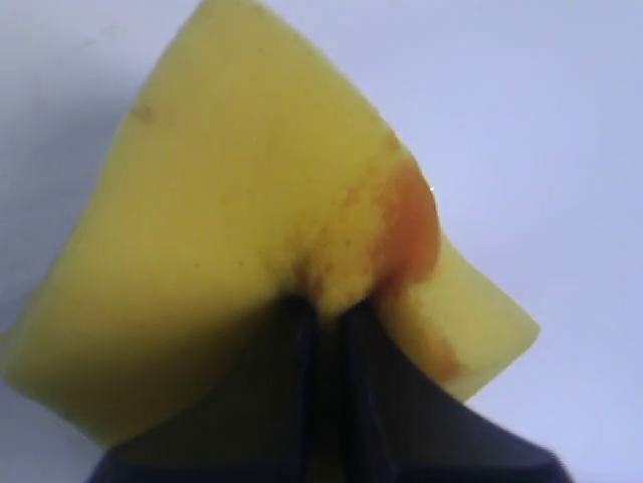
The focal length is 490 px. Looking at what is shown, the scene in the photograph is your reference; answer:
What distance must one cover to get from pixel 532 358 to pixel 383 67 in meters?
0.139

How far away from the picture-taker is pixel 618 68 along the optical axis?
0.842 feet

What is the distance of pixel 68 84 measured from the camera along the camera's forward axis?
7.70 inches

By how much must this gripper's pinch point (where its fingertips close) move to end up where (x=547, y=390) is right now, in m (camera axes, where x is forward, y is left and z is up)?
(0.081, -0.089, -0.035)

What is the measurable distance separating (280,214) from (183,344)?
3.7cm

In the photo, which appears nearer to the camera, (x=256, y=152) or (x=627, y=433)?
(x=256, y=152)

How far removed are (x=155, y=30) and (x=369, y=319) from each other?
0.540 feet

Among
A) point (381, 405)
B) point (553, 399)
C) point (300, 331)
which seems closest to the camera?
point (381, 405)

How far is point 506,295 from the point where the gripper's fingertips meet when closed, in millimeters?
111

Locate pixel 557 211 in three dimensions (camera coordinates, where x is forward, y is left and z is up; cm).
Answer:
(22.7, -10.7, 0.4)

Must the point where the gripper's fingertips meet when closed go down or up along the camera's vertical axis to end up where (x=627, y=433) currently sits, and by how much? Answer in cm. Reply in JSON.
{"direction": "down", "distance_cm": 5.3}

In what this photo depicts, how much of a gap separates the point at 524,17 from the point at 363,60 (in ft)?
0.301

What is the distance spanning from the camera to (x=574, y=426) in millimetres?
199

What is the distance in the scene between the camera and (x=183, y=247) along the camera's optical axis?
11.0 cm

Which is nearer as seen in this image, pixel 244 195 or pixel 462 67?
pixel 244 195

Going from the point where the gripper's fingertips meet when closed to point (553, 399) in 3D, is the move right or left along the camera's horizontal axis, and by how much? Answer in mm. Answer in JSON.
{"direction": "right", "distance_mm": 92}

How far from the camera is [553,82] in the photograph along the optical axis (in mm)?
243

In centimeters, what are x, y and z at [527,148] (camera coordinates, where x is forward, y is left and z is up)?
(22.9, -9.5, 3.3)

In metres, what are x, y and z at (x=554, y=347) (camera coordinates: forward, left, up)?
(0.207, -0.097, -0.053)

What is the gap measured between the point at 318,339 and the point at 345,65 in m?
0.152

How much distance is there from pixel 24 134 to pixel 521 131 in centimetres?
20.8

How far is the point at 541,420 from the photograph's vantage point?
0.196 meters

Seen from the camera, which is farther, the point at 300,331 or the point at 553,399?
the point at 553,399

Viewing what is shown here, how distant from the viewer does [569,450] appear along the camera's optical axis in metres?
0.196

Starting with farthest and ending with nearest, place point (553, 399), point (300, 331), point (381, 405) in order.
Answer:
1. point (553, 399)
2. point (300, 331)
3. point (381, 405)

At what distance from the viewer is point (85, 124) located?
7.57 inches

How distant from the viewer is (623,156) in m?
0.243
